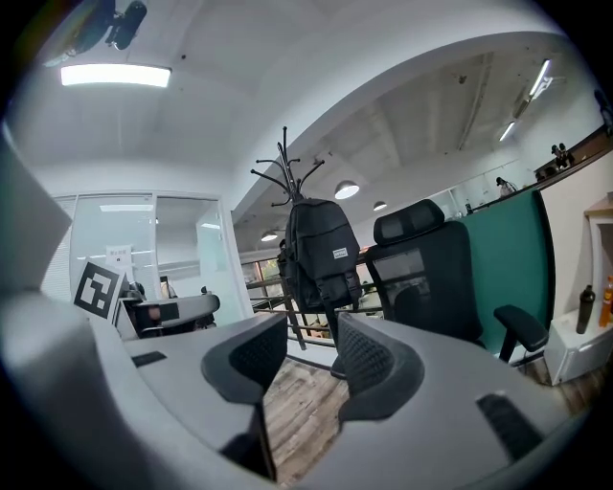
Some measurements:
What is the direct line distance between point x=342, y=259 and point x=221, y=146? Use feet.
Answer: It comes to 9.2 feet.
Work out how far point x=205, y=132 is from the camera's viewpoint. Use feet.
Answer: 5.3 feet, roughly.
Where in the image do you see a chair, and how far from the camera (in feet)? Don't guess: give "can't see it" if it isn't shown.
Answer: x=431, y=269, 1.8 feet
